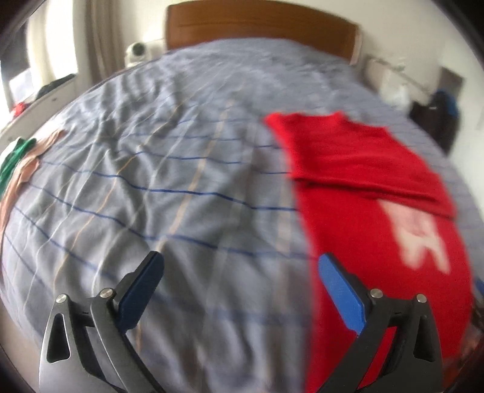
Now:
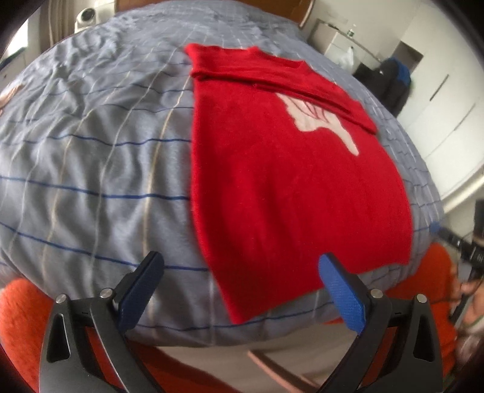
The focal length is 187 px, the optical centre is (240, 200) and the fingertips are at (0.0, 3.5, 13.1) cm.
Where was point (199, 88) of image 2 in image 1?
[306, 209]
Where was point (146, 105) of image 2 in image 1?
[242, 239]
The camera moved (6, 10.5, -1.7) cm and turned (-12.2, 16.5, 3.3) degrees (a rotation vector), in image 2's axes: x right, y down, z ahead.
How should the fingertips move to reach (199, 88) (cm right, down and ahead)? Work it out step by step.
Match in image 1: (306, 209)
Lens distortion: too large to triangulate
Depth ≈ 19.0 cm
Right of the camera ≈ -4.8 cm
Down from the camera ≈ -13.4 cm
From the fingertips = (right, down, depth) - fingertips = (-4.8, -13.4, 19.0) - (0.0, 3.5, 13.1) = (-4.8, -16.9, 5.9) cm
Would the fingertips close on that exact spot? no
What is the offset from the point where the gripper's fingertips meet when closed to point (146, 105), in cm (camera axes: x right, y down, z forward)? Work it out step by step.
Match in image 1: (242, 239)
Lens distortion: too large to triangulate
Depth ≈ 16.2 cm
Right of the camera ≈ -10.0 cm
Down from the camera ≈ -10.2 cm
From the fingertips = (right, down, depth) - fingertips = (-10.0, -10.2, 16.2) - (0.0, 3.5, 13.1) = (-10.0, -13.7, 3.1) cm
Would the fingertips close on that exact spot? no
